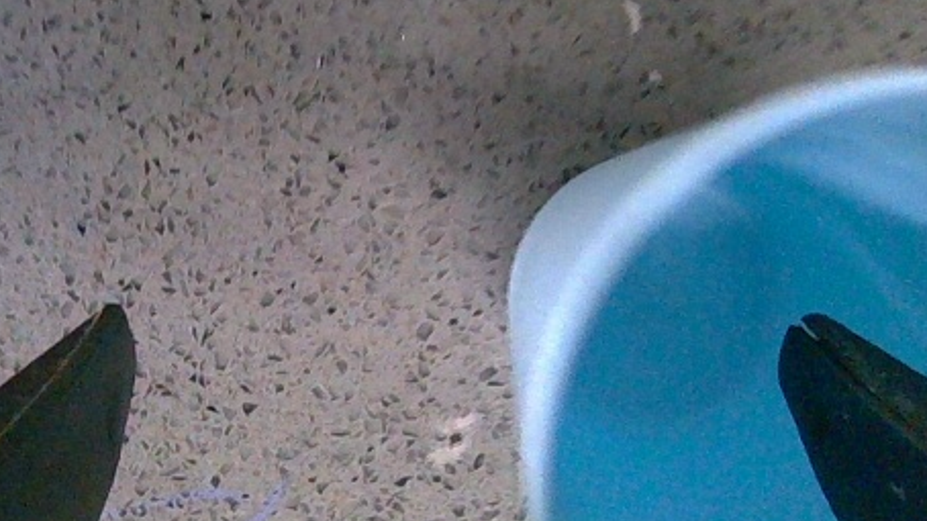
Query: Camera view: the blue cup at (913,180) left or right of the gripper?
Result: Right, no doubt.
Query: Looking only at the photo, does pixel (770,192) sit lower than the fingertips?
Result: No.
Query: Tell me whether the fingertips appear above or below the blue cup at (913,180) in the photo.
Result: The fingertips appear below the blue cup at (913,180) in the photo.
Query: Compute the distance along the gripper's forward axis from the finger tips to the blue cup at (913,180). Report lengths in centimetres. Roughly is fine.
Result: 2cm in the pointing direction.
